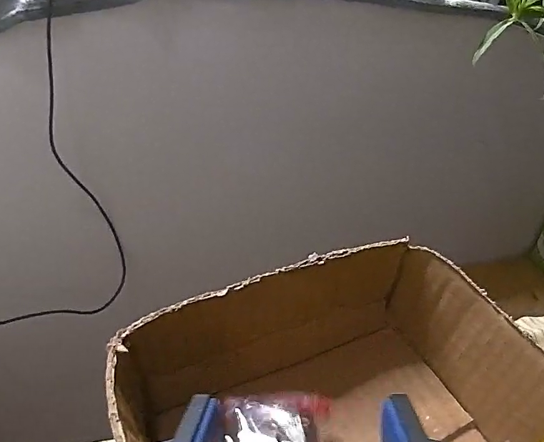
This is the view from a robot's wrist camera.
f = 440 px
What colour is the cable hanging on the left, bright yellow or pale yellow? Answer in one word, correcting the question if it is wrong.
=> Black
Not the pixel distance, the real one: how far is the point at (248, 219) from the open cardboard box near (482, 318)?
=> 13.6 inches
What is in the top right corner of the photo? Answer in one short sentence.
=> It is a plant with green leaves.
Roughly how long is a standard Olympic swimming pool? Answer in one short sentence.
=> An Olympic swimming pool is 50 metres long.
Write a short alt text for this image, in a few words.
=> Gripper reaching into an open cardboard box
